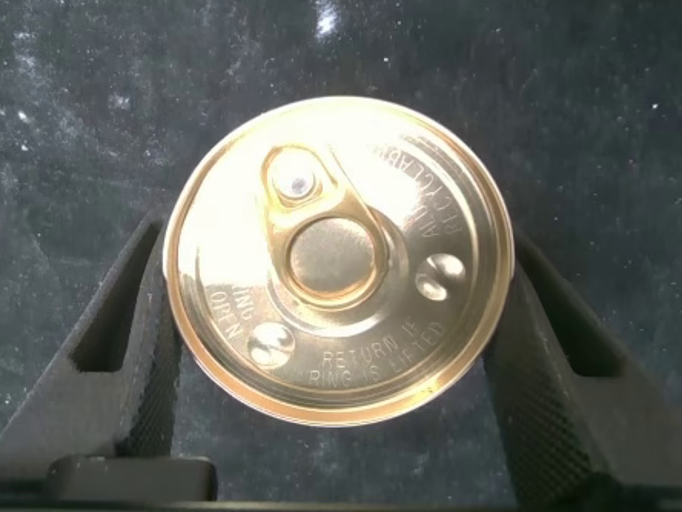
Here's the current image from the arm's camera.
the gold-topped can grasp width (m): 0.068
depth to the gold-topped can (m): 0.098
